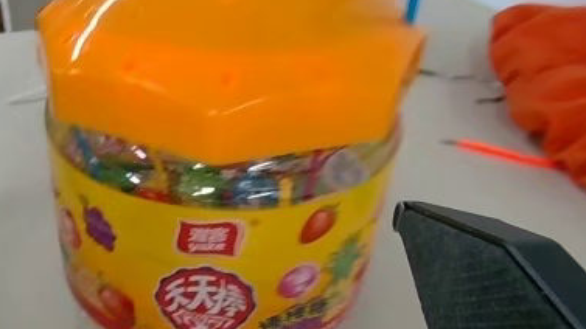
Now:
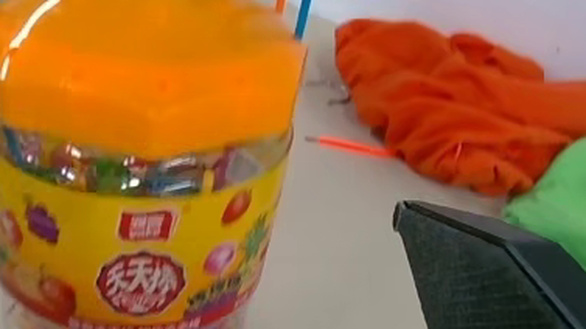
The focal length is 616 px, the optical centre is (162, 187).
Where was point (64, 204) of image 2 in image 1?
[119, 208]
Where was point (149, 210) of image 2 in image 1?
[211, 221]
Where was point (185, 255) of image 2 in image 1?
[255, 274]
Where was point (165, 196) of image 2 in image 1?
[232, 206]
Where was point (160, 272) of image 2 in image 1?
[226, 291]
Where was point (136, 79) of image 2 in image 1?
[194, 72]
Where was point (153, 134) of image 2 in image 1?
[211, 136]
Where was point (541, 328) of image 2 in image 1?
on the gripper
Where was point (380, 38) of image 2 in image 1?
[547, 26]
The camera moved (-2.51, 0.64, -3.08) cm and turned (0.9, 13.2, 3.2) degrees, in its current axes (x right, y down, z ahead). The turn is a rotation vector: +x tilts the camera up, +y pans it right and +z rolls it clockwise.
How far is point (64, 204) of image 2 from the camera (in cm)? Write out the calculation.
Match in image 1: (119, 208)
Lens distortion: small
Corrected for the turn = (119, 208) rotated by (-0.9, -13.2, -3.2) degrees = (-27, 225)
Shift in x = -27 - 64 = -91 px
Pixels from centre = -27 - 162 = -189 px
Depth = (focal length * move right - pixels from centre * move ahead) / shift = (616 * (-2.51) - (-189) * (-3.08)) / (-91) = (-1546.16 - 582.12) / (-91) = -2128.28 / (-91) = 23.4 cm
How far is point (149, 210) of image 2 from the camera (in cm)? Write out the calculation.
Match in image 1: (211, 221)
Lens distortion: small
Corrected for the turn = (211, 221) rotated by (-0.9, -13.2, -3.2) degrees = (70, 232)
Shift in x = 70 - 149 = -79 px
Pixels from centre = 70 - 162 = -92 px
Depth = (focal length * move right - pixels from centre * move ahead) / shift = (616 * (-2.51) - (-92) * (-3.08)) / (-79) = (-1546.16 - 283.36) / (-79) = -1829.52 / (-79) = 23.2 cm
